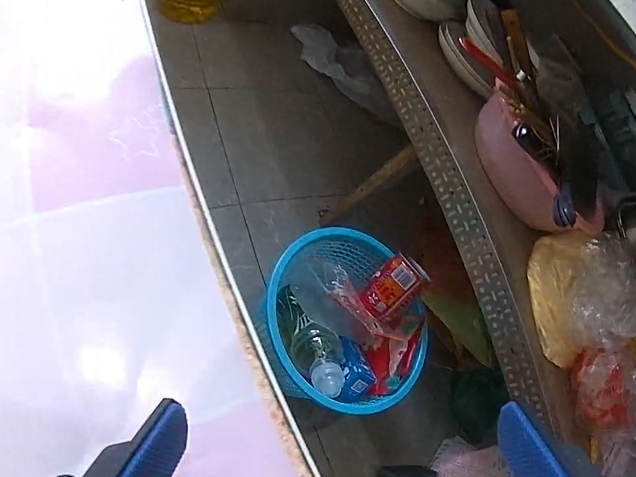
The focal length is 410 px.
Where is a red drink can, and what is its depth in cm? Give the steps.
Pixel: (402, 279)
Edges: (376, 271), (408, 303)
Apparent size = √((408 - 376)² + (303 - 271)²) = 45 px
Physical size ≈ 6.3 cm
Distance from the camera = focal length × physical size / apparent size = 410 × 6.3 / 45 = 57.4 cm
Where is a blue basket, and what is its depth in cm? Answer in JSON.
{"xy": [357, 253], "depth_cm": 59.6}
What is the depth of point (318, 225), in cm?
82.0
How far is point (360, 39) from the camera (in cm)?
58.4
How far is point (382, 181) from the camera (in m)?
0.664
